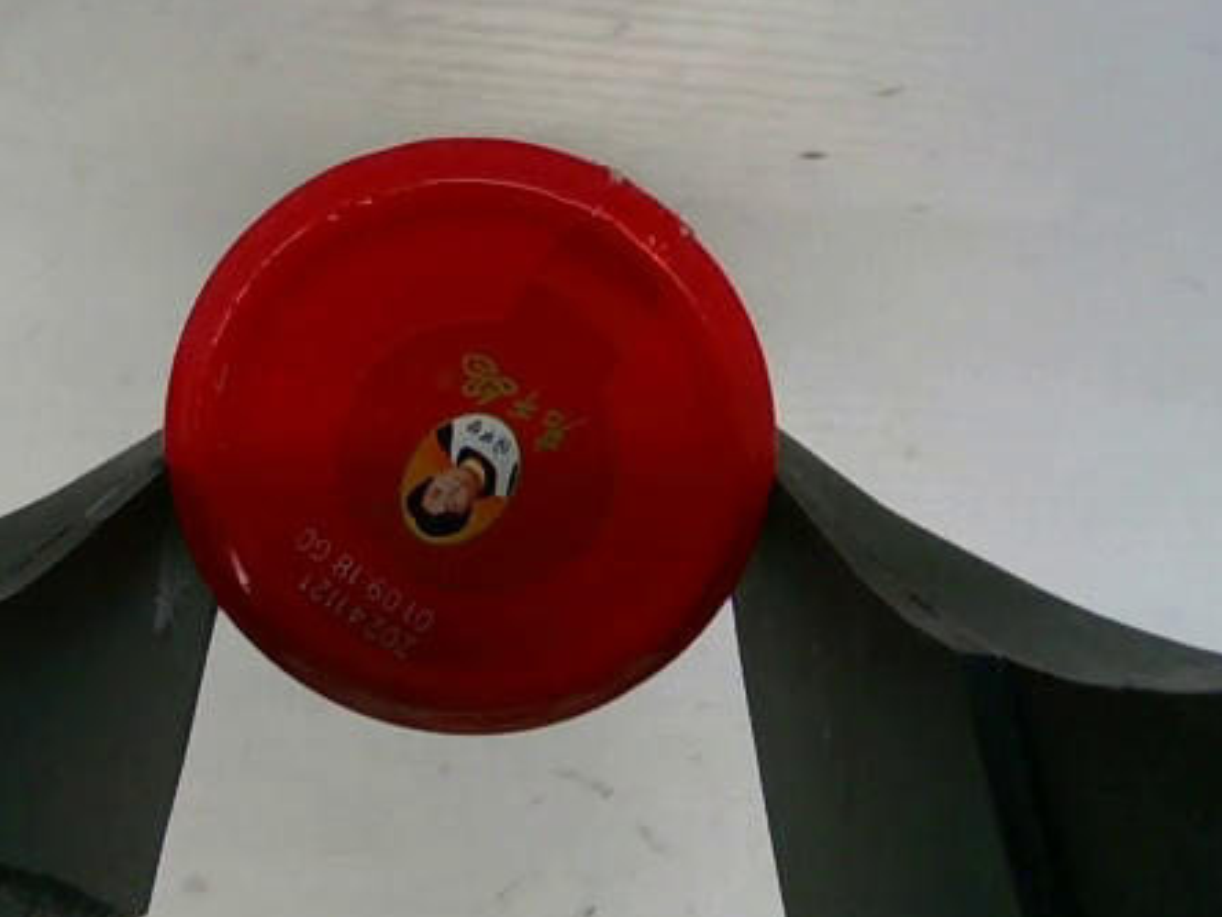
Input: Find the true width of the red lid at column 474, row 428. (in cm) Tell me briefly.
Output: The red lid at column 474, row 428 measures 6.6 cm across.
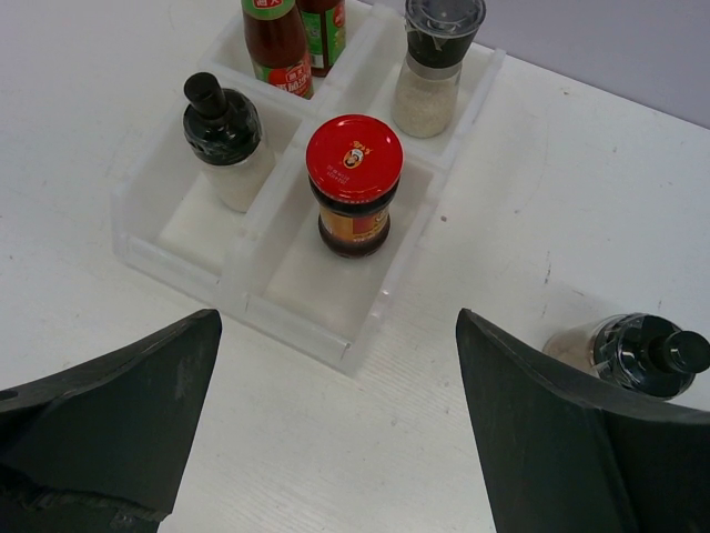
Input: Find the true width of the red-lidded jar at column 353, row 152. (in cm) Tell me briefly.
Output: The red-lidded jar at column 353, row 152 measures 6.0 cm across.
